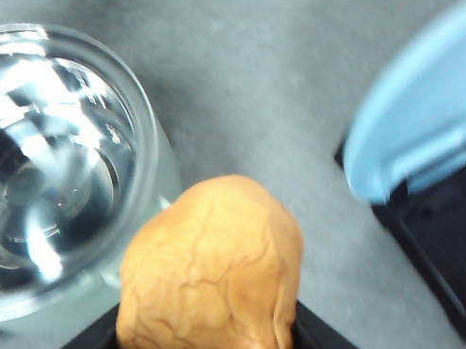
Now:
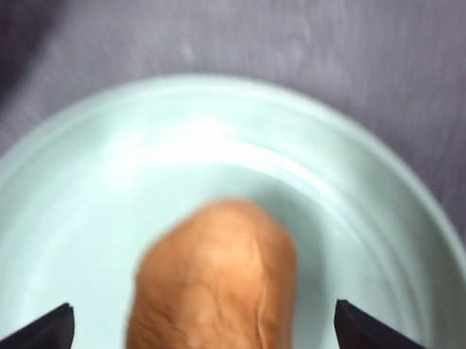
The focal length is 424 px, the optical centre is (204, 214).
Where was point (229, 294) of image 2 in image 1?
moved
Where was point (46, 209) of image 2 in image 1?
out of view
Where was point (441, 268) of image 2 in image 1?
out of view
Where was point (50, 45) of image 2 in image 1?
hidden
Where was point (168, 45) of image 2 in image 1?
hidden
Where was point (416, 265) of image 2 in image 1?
out of view
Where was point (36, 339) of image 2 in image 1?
on the gripper
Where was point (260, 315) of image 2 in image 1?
moved
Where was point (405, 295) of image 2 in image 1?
out of view
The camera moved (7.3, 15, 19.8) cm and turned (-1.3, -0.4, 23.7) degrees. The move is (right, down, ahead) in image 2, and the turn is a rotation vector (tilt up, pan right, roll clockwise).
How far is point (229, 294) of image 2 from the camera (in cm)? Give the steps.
Match in image 1: it moved, so can't triangulate
Depth by eye ≈ 11.6 cm
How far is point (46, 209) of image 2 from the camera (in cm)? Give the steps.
Match in image 1: out of view, so can't triangulate
Depth by eye ≈ 18.3 cm
